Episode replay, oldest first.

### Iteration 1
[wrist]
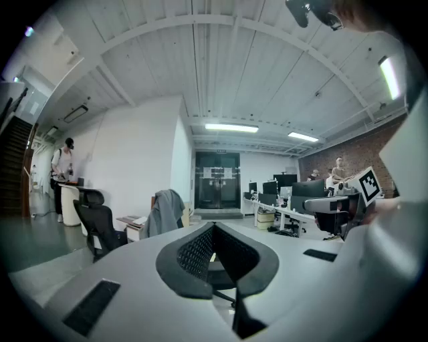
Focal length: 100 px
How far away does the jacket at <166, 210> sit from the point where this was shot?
The picture puts the jacket at <166, 210> at a depth of 0.64 meters.
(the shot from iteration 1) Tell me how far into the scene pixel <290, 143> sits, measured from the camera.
The camera sees pixel <290, 143> at a depth of 3.16 meters.

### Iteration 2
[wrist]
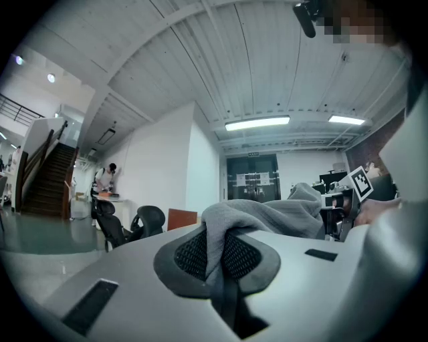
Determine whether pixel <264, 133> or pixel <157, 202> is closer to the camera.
Between pixel <264, 133> and pixel <157, 202>, the one closer to the camera is pixel <157, 202>.
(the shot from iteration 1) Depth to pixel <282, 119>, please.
Pixel <282, 119> lies at roughly 2.22 meters from the camera.
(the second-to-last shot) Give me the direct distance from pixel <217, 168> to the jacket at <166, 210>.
The direct distance between pixel <217, 168> and the jacket at <166, 210> works out to 3.60 meters.
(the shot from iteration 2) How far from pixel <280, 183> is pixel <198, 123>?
The distance of pixel <198, 123> from pixel <280, 183> is about 3.19 meters.
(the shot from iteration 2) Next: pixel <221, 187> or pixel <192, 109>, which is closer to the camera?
Weighing pixel <221, 187> against pixel <192, 109> for camera distance, the nearer is pixel <192, 109>.
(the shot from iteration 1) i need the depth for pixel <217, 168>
The distance from the camera to pixel <217, 168> is 4.19 meters.
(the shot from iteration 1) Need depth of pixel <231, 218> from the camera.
Looking through the camera, pixel <231, 218> is about 3.53 meters away.
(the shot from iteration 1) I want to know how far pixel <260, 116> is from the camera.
Seen from the camera, pixel <260, 116> lies at a depth of 2.24 meters.
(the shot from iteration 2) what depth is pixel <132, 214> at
Looking through the camera, pixel <132, 214> is about 1.59 meters away.
